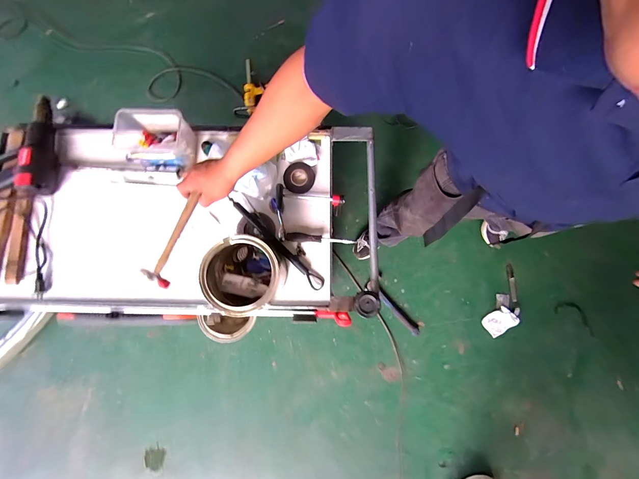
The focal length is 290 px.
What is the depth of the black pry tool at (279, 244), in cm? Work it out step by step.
Edge pixels: (230, 197), (321, 288)
Actual size across the view ≈ 32.0 cm
Size in pixels = √((321 − 230)² + (288 − 197)²) = 129 px
Depth = focal length × actual size / size in pixels = 290 × 32.0 / 129 = 71.9 cm
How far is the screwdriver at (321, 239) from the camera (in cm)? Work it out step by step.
Edge pixels: (285, 236), (353, 243)
Actual size across the view ≈ 17.0 cm
Size in pixels = √((353 − 285)² + (243 − 236)²) = 68 px
Depth = focal length × actual size / size in pixels = 290 × 17.0 / 68 = 72.5 cm
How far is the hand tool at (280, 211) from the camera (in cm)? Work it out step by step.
Edge pixels: (279, 183), (281, 240)
Actual size across the view ≈ 14.4 cm
Size in pixels = √((281 − 279)² + (240 − 183)²) = 57 px
Depth = focal length × actual size / size in pixels = 290 × 14.4 / 57 = 73.3 cm
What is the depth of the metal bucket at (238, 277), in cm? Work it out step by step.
Edge pixels: (198, 273), (286, 272)
Actual size across the view ≈ 19.4 cm
Size in pixels = √((286 − 198)² + (273 − 272)²) = 88 px
Depth = focal length × actual size / size in pixels = 290 × 19.4 / 88 = 63.9 cm
